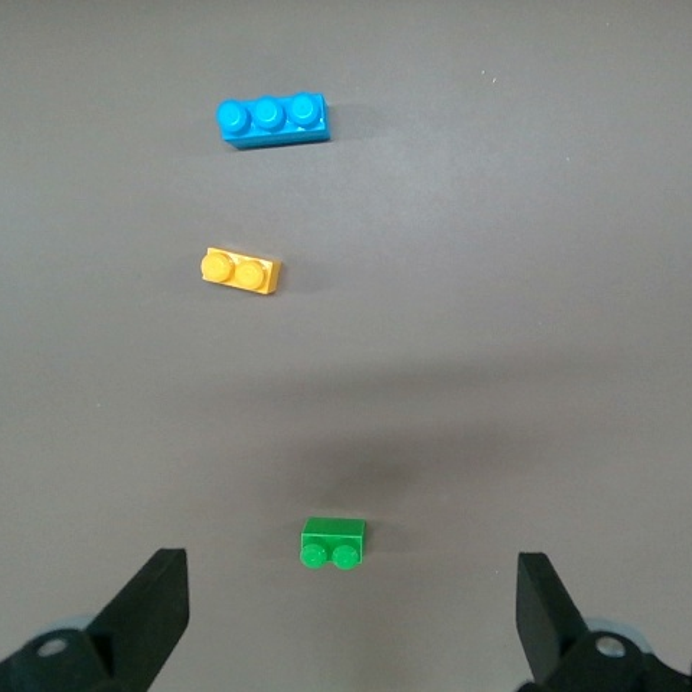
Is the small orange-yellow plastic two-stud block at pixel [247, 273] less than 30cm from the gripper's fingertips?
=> no
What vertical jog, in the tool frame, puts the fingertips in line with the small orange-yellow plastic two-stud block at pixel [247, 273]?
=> up 10.4cm
